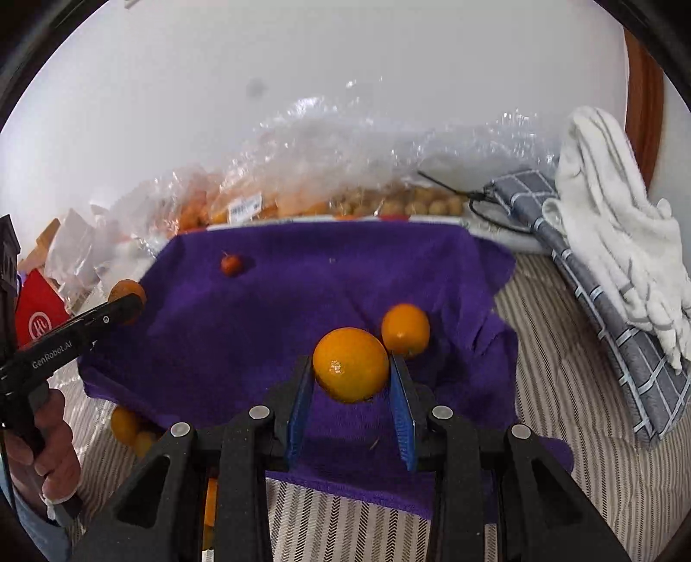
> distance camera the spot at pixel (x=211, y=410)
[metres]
0.153
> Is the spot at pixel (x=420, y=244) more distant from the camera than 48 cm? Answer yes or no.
no
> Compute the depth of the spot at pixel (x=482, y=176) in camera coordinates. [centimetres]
26.1
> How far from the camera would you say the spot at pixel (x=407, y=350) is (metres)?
0.156
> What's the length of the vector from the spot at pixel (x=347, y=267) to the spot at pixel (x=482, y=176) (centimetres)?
19.5
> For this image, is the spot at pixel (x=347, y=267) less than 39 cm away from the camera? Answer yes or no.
yes
